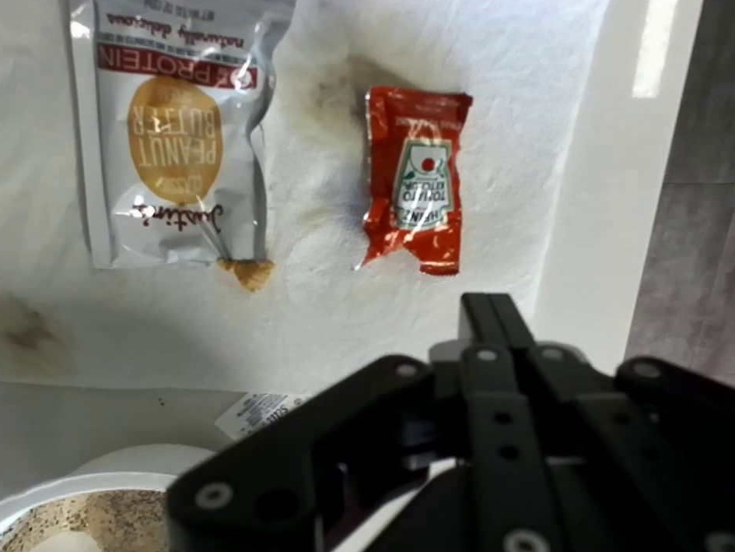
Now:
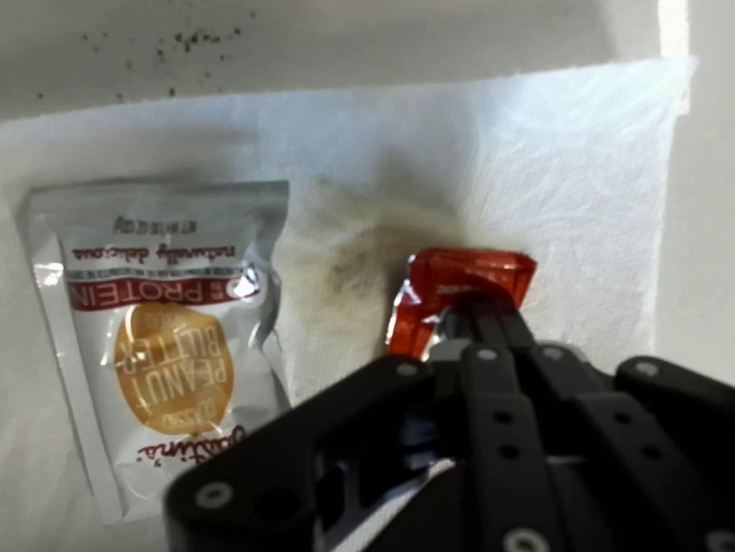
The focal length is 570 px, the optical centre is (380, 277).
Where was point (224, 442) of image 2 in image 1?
[204, 216]
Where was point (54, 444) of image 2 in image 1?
[59, 192]
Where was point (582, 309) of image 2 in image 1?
[509, 159]
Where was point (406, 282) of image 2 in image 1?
[371, 108]
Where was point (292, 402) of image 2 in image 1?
[268, 195]
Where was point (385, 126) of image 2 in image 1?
out of view
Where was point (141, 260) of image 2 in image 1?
[164, 35]
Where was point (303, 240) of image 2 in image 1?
[298, 53]
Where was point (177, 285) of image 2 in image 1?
[190, 64]
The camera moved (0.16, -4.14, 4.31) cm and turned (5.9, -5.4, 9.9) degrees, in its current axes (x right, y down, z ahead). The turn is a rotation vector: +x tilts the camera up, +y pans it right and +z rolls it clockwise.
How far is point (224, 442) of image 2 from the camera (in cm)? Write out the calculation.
In image 1: (204, 216)
Lens distortion: small
With the camera's turn undone = (204, 216) rotated by (-5.9, 5.4, -9.9) degrees = (259, 301)
Shift in y = 301 - 442 = -141 px
Pixels from centre = 301 - 277 = 24 px
Depth = (focal length × move down - pixels from centre × move ahead) / shift = (570 × (-4.14) - 24 × 4.31) / (-141) = (-2359.8 - 103.44) / (-141) = -2463.24 / (-141) = 17.5 cm
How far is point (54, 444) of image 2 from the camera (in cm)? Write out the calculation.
In image 1: (59, 192)
Lens distortion: small
With the camera's turn undone = (59, 192) rotated by (-5.9, 5.4, -9.9) degrees = (123, 302)
Shift in y = 302 - 444 = -142 px
Pixels from centre = 302 - 277 = 25 px
Depth = (focal length × move down - pixels from centre × move ahead) / shift = (570 × (-4.14) - 25 × 4.31) / (-142) = (-2359.8 - 107.75) / (-142) = -2467.55 / (-142) = 17.4 cm
